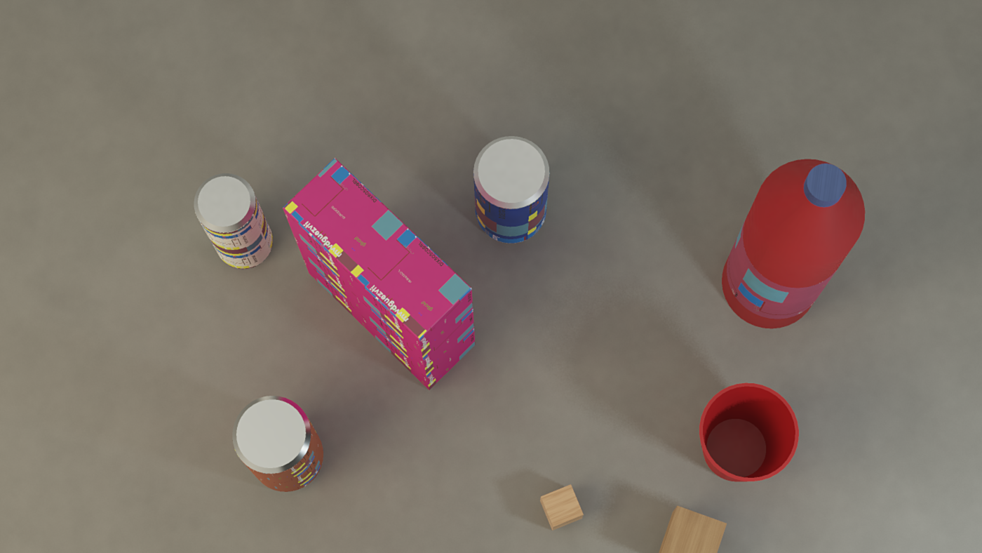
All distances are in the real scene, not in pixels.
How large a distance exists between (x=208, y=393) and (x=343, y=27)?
0.373 m

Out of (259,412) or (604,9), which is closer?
(259,412)

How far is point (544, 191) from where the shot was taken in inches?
63.99

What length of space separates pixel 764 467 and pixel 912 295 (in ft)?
0.721

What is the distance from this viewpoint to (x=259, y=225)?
1.641 metres

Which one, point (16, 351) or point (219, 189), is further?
point (16, 351)

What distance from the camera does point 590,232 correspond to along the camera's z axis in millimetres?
1732

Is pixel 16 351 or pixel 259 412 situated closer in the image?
pixel 259 412

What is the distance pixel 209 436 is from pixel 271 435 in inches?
5.62

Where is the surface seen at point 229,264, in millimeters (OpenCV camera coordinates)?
(-240, -11, 1717)

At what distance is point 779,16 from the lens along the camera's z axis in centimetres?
178.4

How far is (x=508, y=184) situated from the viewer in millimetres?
1616

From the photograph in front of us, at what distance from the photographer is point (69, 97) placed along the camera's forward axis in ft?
5.798

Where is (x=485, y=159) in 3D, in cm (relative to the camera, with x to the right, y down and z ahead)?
(-0.5, -10.1, 162.2)

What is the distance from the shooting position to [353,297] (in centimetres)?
160.5

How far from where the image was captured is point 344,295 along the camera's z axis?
164.3 centimetres

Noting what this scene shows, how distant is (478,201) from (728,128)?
0.871ft

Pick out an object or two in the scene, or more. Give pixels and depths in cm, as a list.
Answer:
- block [561, 507]: 164.1 cm
- cup [748, 433]: 168.1 cm
